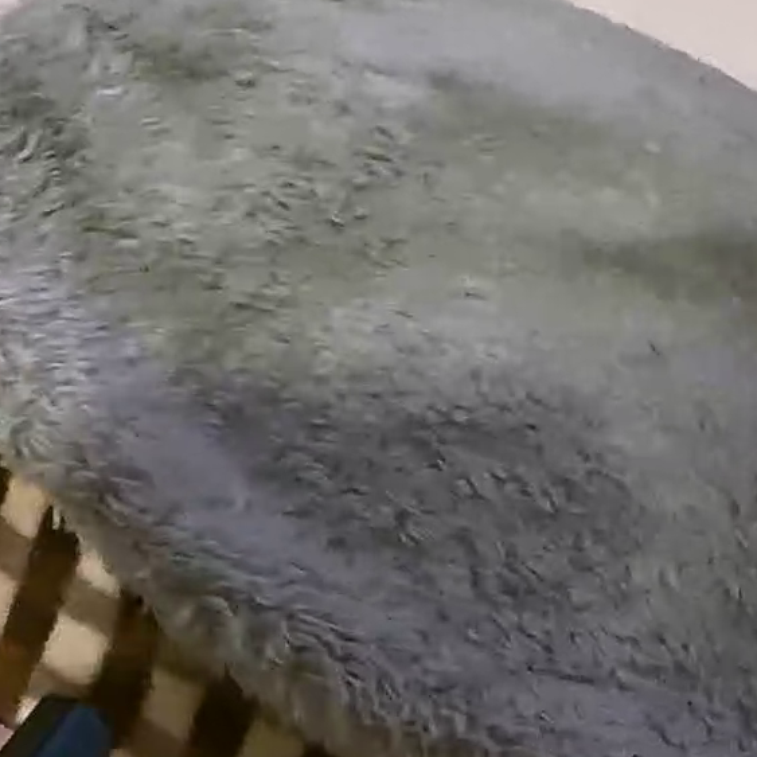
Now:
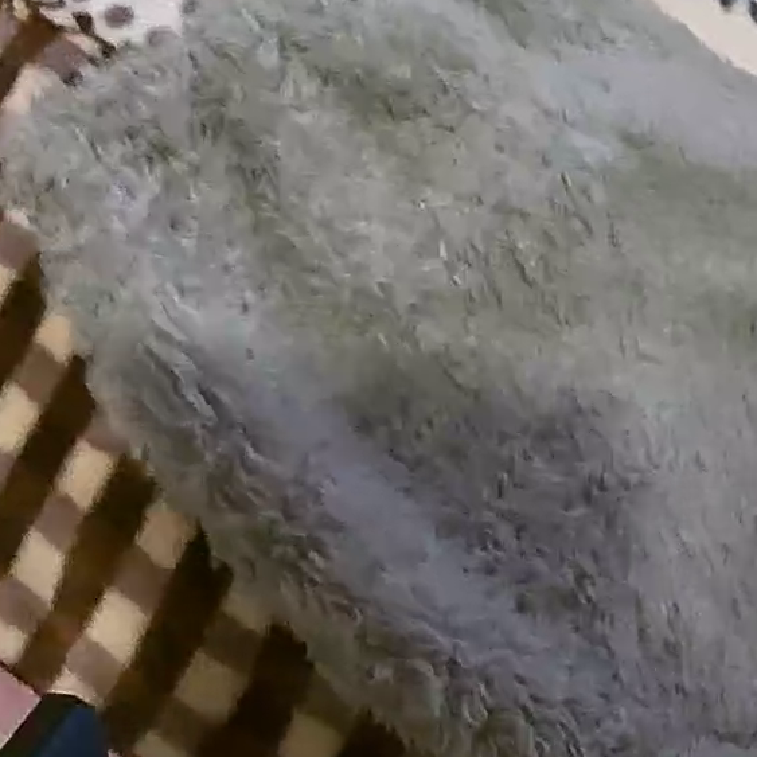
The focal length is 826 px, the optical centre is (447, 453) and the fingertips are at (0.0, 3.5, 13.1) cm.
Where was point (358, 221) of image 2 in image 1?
[162, 183]
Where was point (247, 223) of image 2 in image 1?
[62, 196]
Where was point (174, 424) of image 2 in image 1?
out of view
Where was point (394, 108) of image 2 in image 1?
[197, 73]
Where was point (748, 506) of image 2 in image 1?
[590, 440]
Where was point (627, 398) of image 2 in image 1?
[448, 336]
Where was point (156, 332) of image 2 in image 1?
out of view
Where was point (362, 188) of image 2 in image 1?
[167, 153]
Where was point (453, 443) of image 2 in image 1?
[266, 390]
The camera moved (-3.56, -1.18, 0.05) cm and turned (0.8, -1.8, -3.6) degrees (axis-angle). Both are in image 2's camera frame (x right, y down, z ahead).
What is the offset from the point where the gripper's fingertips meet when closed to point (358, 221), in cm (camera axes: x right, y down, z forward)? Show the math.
Match in image 1: (162, 183)
Lens distortion: too large to triangulate
Depth ~ 17.1 cm
Right of the camera ~ -1.9 cm
Down from the camera ~ -5.0 cm
Offset = (right, down, depth) - fingertips = (-1.9, -5.0, 17.1) - (0.0, 3.5, 13.1) = (-1.9, -8.5, 4.0) cm
Between the fingers? no
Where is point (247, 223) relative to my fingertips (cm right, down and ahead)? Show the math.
Match in image 1: (62, 196)
Lens distortion: too large to triangulate
Depth ~ 16.2 cm
Right of the camera ~ -4.1 cm
Down from the camera ~ -4.7 cm
Offset = (right, down, depth) - fingertips = (-4.1, -4.7, 16.2) - (0.0, 3.5, 13.1) = (-4.1, -8.2, 3.1) cm
Between the fingers? no
